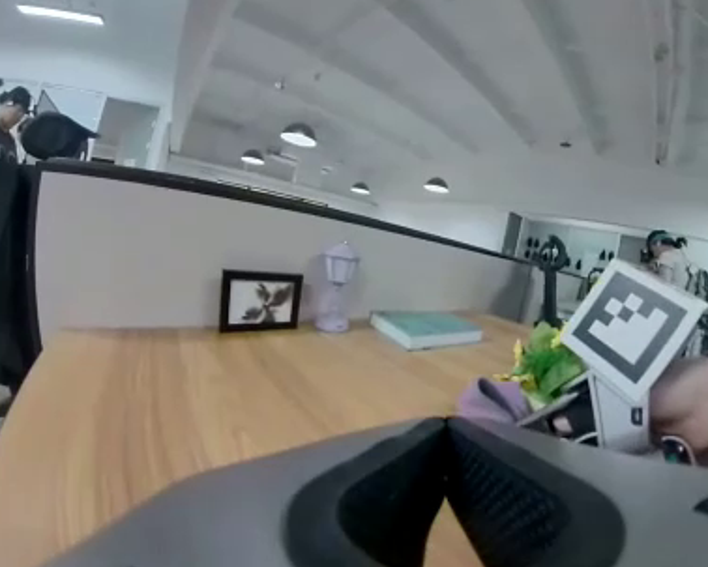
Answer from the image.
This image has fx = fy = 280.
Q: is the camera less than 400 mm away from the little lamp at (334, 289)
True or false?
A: False
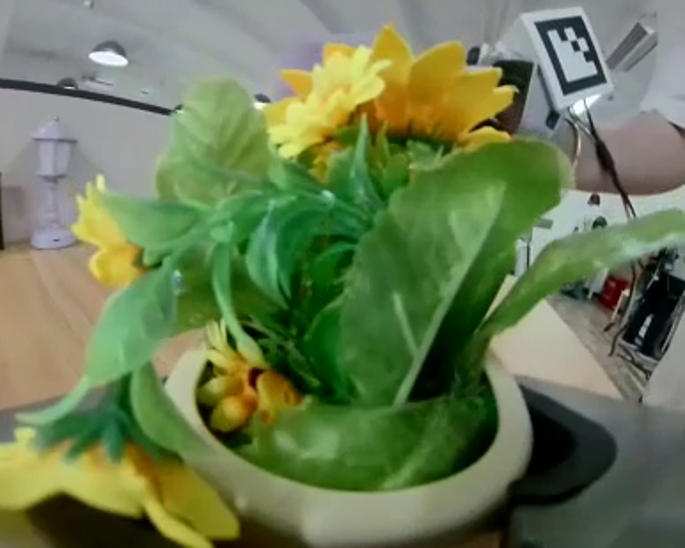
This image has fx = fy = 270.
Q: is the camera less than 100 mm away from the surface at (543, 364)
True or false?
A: False
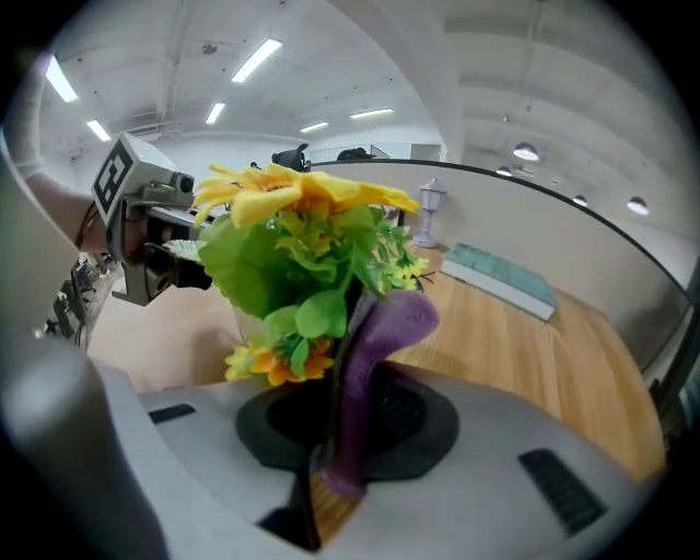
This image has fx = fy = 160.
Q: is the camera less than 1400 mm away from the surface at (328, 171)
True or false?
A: True
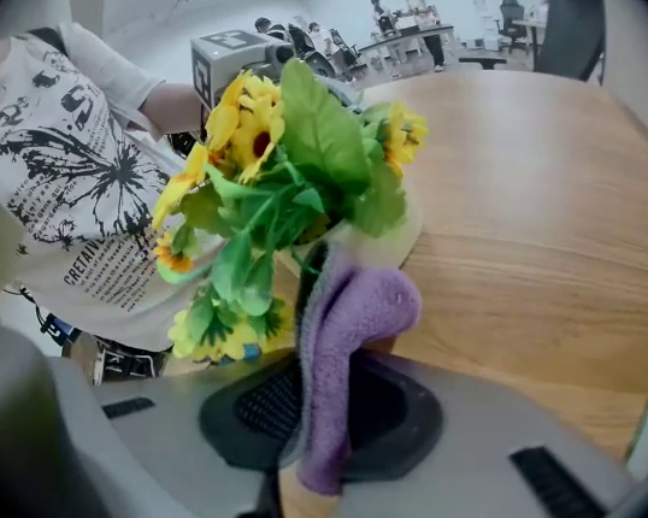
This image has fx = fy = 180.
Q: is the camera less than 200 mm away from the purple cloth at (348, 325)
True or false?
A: True
